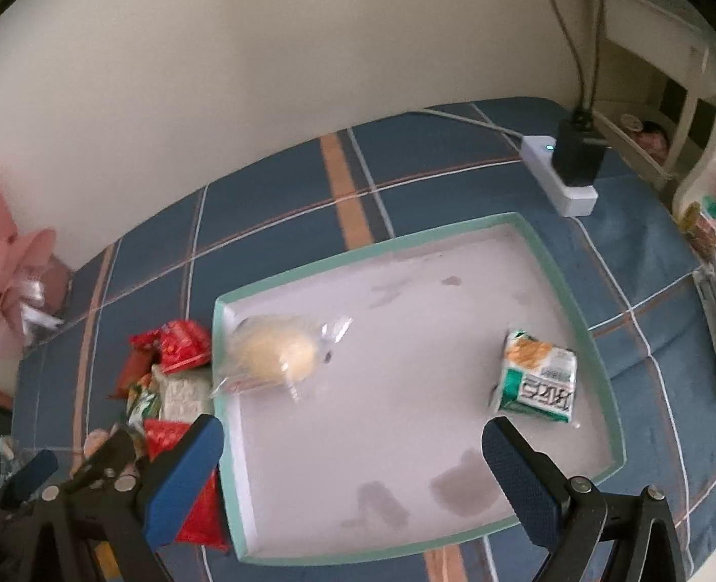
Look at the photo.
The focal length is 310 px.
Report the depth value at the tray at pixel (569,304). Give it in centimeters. The camera's distance to the tray at pixel (569,304) comes out to 20.5 centimeters.
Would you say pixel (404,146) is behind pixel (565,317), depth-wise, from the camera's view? yes
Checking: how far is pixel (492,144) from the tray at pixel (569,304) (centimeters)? The real-world distance between pixel (492,144) and the tray at pixel (569,304) is approximately 24.9 centimeters.
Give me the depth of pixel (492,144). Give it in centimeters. From the lens, pixel (492,144) is about 35.0 centimeters away.
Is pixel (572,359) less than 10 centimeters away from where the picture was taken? no
